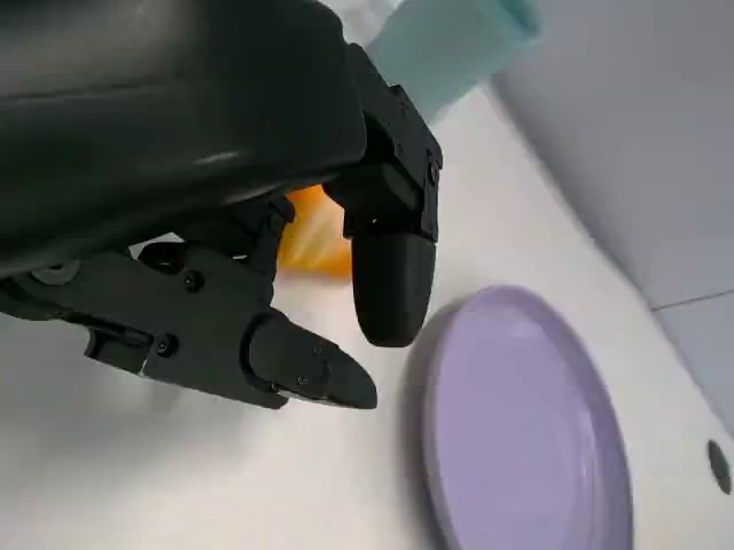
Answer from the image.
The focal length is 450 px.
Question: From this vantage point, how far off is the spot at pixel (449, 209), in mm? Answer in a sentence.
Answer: The spot at pixel (449, 209) appears at a camera distance of 328 millimetres.

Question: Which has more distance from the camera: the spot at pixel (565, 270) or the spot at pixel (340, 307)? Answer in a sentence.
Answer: Between the spot at pixel (340, 307) and the spot at pixel (565, 270), the object deeper in the scene is the spot at pixel (565, 270).

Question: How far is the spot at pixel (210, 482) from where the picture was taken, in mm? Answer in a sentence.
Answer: The spot at pixel (210, 482) lies at roughly 167 millimetres from the camera.

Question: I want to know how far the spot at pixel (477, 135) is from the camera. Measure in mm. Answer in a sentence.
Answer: In camera coordinates, the spot at pixel (477, 135) has a depth of 395 millimetres.

